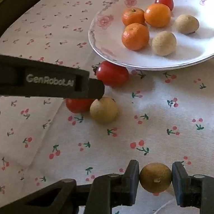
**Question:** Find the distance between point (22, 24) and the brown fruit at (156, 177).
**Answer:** 0.410 m

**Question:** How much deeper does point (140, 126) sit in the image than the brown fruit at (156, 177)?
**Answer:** 0.078 m

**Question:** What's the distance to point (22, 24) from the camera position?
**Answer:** 0.394 m

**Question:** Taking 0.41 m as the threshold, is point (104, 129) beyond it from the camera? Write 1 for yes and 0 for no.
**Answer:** 0

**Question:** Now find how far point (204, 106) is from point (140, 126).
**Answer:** 0.066 m

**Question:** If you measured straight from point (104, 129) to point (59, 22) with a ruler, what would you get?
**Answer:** 0.238 m

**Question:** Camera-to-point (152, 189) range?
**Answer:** 0.125 m

